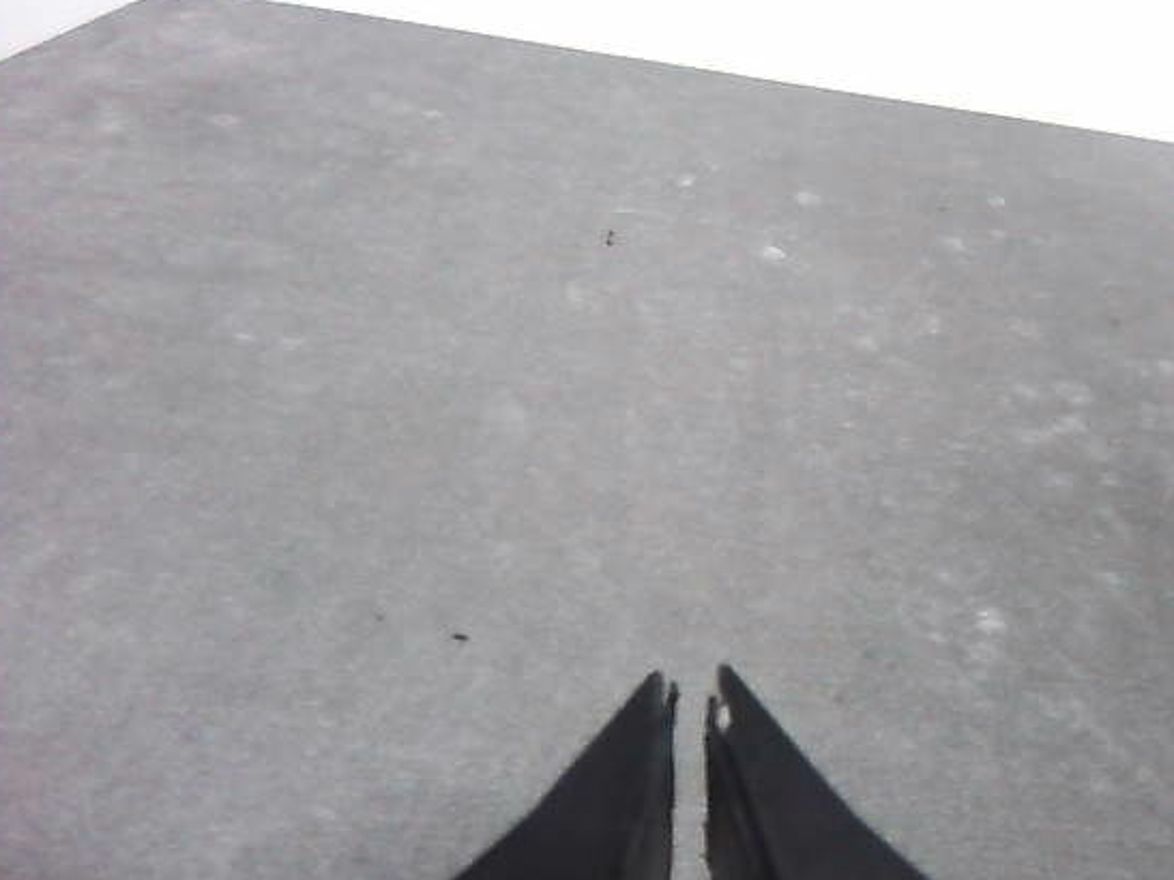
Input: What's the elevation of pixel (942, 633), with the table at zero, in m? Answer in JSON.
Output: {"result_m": 0.000}
